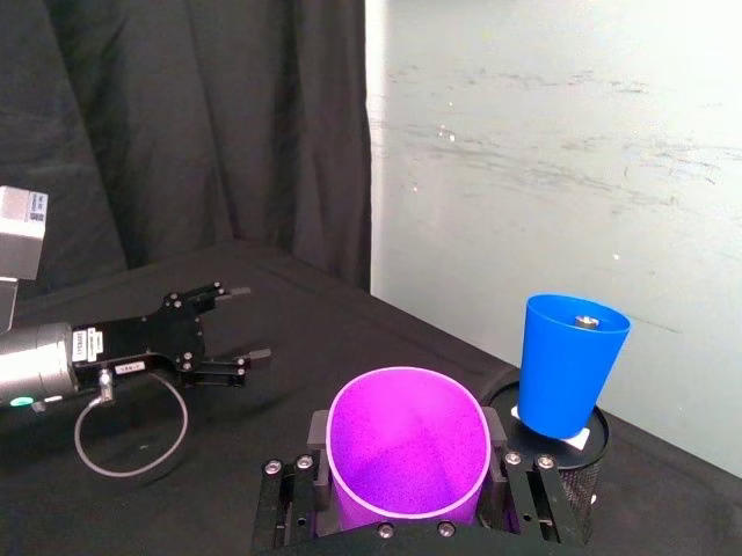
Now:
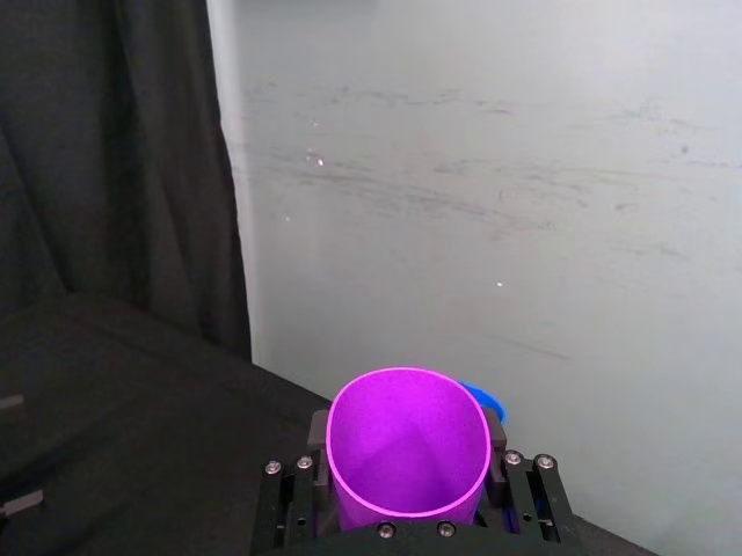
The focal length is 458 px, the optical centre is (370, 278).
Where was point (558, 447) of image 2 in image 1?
[661, 419]
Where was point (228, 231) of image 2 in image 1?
[363, 197]
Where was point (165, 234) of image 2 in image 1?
[310, 197]
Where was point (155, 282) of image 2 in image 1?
[299, 237]
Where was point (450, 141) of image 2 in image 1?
[580, 120]
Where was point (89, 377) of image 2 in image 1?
[262, 300]
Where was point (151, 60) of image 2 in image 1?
[315, 47]
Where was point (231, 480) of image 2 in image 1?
hidden
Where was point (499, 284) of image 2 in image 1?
[615, 256]
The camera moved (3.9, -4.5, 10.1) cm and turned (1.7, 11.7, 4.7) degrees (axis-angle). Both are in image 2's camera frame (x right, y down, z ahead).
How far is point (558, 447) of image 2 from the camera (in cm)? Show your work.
Match in image 1: (661, 419)
Lens distortion: small
With the camera's turn undone = (661, 419) rotated by (-1.7, -11.7, -4.7) degrees = (555, 401)
Disparity in y = 401 - 447 = -46 px
Pixels from centre = 401 - 278 = 123 px
Depth = (focal length * move down - pixels from centre * move ahead) / disparity = (458 * (-4.5) - 123 * 10.1) / (-46) = (-2061 - 1242.3) / (-46) = -3303.3 / (-46) = 71.8 cm
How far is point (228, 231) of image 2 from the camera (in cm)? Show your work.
Match in image 1: (363, 197)
Lens distortion: small
With the camera's turn undone = (363, 197) rotated by (-1.7, -11.7, -4.7) degrees = (262, 214)
Disparity in x = 262 - 228 = 34 px
Pixels from centre = 262 - 370 = -108 px
Depth = (focal length * move right - pixels from centre * move ahead) / disparity = (458 * 3.9 - (-108) * 10.1) / 34 = (1786.2 - (-1090.8)) / 34 = 2877 / 34 = 84.6 cm
